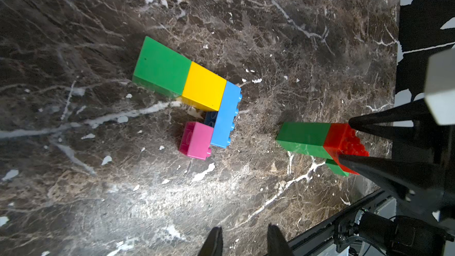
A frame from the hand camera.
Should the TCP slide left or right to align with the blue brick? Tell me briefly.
Left, I think.

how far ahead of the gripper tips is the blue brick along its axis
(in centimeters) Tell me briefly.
About 10.8 cm along the axis.

